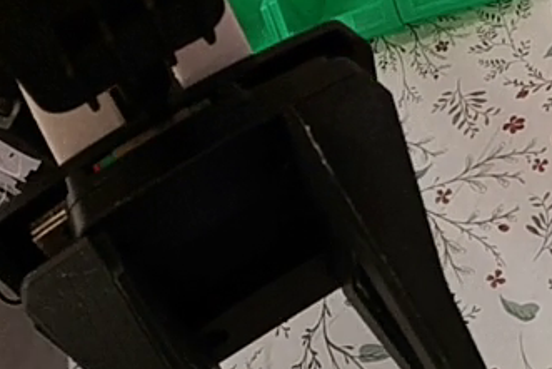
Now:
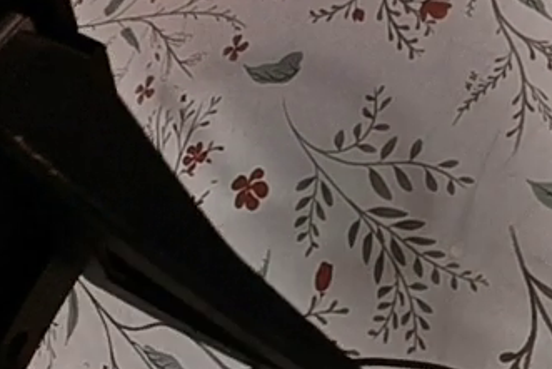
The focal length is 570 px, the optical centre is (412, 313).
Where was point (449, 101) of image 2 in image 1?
out of view
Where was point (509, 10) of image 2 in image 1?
out of view
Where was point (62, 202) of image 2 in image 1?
moved
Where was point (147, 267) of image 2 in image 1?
moved
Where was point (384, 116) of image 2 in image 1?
out of view
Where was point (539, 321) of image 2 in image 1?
out of view
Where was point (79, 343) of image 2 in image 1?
out of view
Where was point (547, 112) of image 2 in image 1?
out of view
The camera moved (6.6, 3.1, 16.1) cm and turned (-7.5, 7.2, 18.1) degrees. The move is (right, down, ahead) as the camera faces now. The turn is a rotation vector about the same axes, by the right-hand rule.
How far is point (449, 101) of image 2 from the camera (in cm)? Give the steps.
Same point in image 1: out of view, so can't triangulate
Estimated depth ≈ 17.5 cm
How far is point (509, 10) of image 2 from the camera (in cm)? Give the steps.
Same point in image 1: out of view, so can't triangulate
Estimated depth ≈ 17.1 cm
